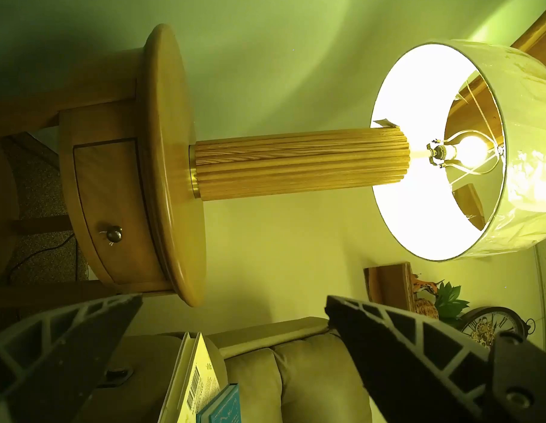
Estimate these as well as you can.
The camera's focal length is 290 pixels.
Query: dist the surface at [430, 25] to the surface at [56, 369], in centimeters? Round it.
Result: 96 cm
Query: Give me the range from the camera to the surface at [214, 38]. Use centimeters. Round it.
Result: 68 cm
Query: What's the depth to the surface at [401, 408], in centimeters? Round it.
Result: 8 cm
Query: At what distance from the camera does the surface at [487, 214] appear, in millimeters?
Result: 1302 mm
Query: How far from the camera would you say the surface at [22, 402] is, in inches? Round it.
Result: 2 in
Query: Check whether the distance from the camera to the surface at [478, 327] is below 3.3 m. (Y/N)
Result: Y
